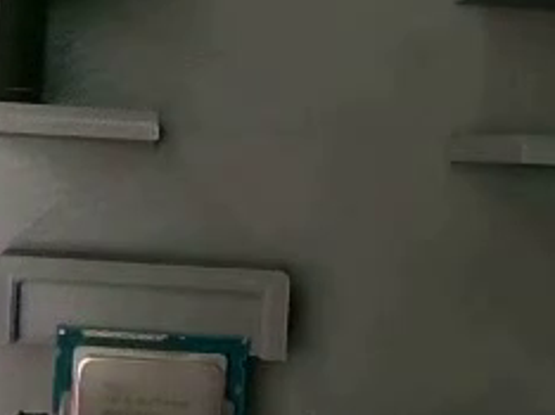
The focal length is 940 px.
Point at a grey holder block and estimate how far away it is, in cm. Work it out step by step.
Position in the image: (48, 292)
Endpoints: (3, 298), (287, 315)
Size in pixels = √((287 − 3)² + (315 − 298)²) = 285 px
Physical size ≈ 5.6 cm
Distance from the camera = focal length × physical size / size in pixels = 940 × 5.6 / 285 = 18.5 cm
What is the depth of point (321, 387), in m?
0.196
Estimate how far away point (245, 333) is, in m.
0.186
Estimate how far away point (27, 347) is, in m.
0.194
